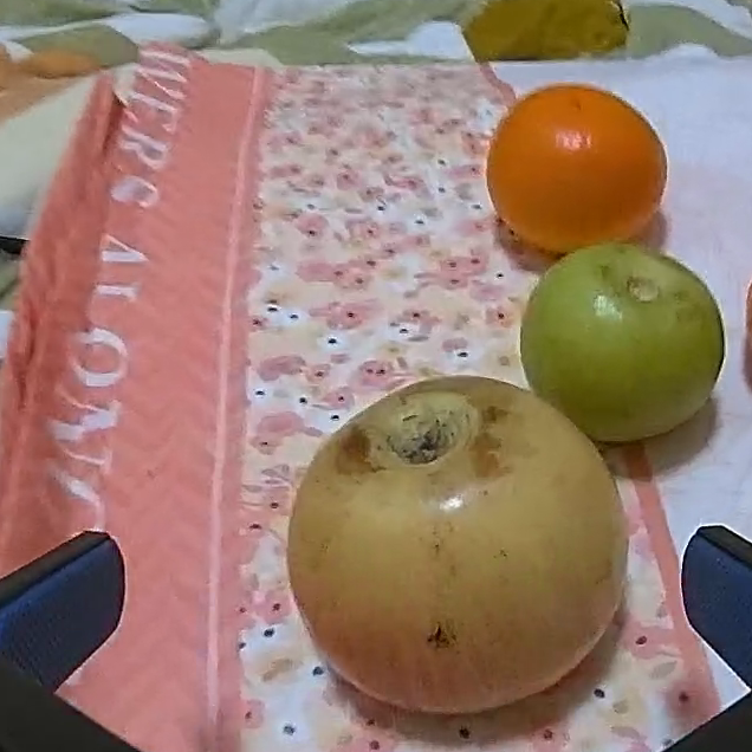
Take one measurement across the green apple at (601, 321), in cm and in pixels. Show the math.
Actual size: about 5.3 cm
Endpoints: (545, 275), (704, 406)
Size in the image = sqrt((704 - 545)^2 + (406 - 275)^2) = 206 px
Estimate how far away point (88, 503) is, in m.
0.237
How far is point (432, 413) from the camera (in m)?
0.177
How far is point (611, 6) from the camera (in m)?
0.743
